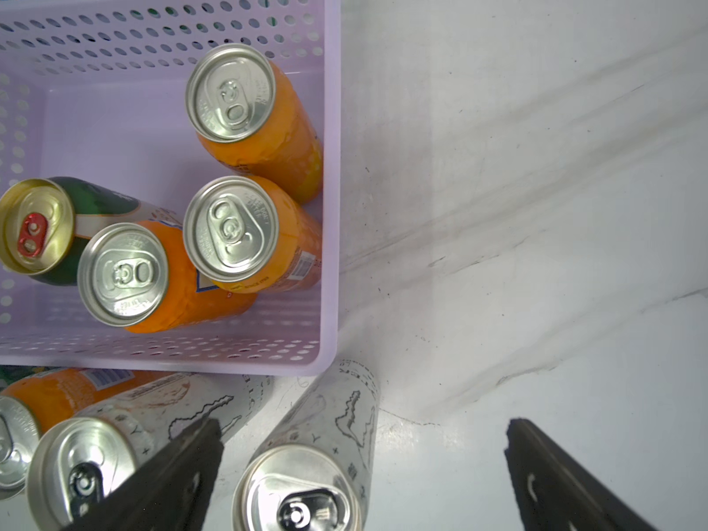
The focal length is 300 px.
> Between the spot at pixel <293, 117> and the spot at pixel <266, 54>, which is nearer the lens?
It's the spot at pixel <293, 117>.
> Between the spot at pixel <603, 190> and the spot at pixel <201, 244>, which is nearer the lens?
It's the spot at pixel <201, 244>.
> The spot at pixel <706, 401> is how far from the camera? No need to be exact.
I'd say 0.23 m.
> In this photo, does the spot at pixel <440, 90> lie less than 0.55 m from the point the shot was taken from? Return a boolean.
true
> Estimate how far from the lens the spot at pixel <634, 255> is. No need to be exact.
Roughly 0.24 m from the viewpoint.
> In the actual world, the spot at pixel <603, 190> is how far from the spot at pixel <201, 244>? No need to be exact.
About 0.31 m apart.
> Could you tell me how far apart the spot at pixel <634, 255> and the spot at pixel <266, 54> really are? No need to be exact.
Somewhere around 0.36 m.
